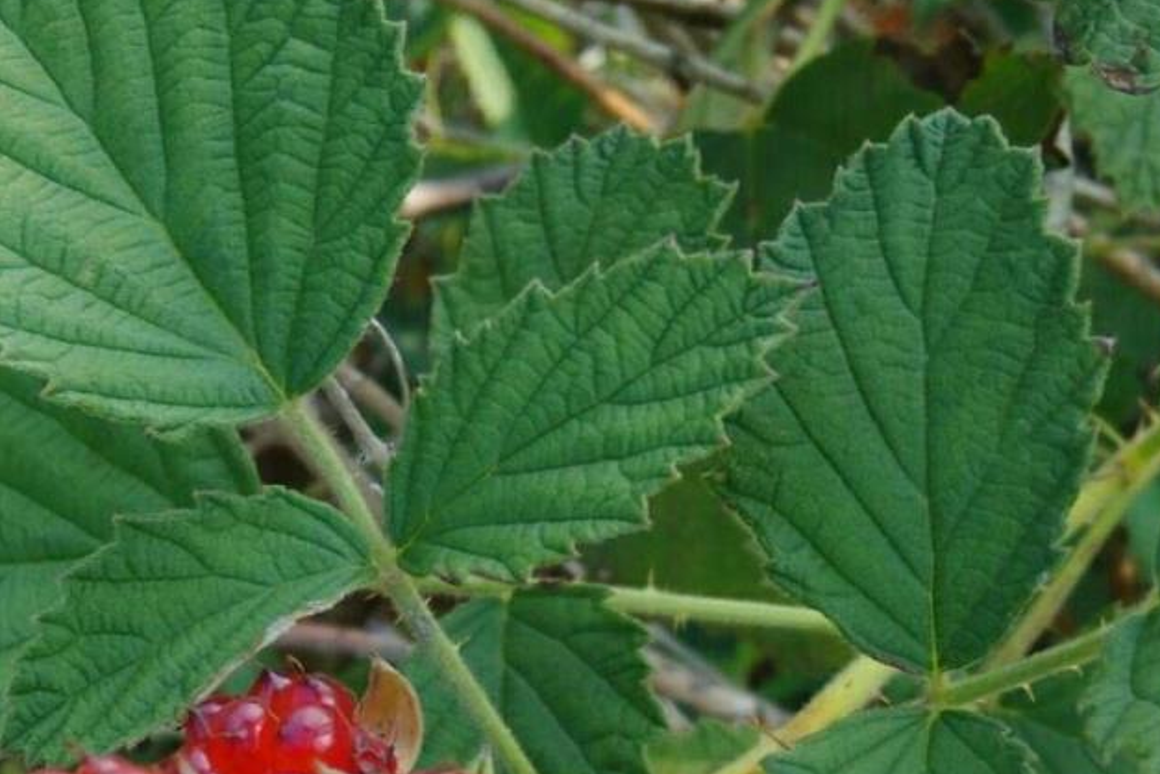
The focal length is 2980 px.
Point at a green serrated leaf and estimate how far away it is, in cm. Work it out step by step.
Position in the image: (924, 395)
Opposite edges: (896, 661), (951, 112)
Size in pixels = √((951 − 896)² + (661 − 112)²) = 552 px
Physical size ≈ 3.1 cm
Distance from the camera = focal length × physical size ÷ size in pixels = 2980 × 3.1 ÷ 552 = 16.7 cm
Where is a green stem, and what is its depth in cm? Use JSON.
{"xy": [419, 606], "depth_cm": 16.3}
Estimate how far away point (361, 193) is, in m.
0.169
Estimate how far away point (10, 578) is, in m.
0.195
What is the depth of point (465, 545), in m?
0.165
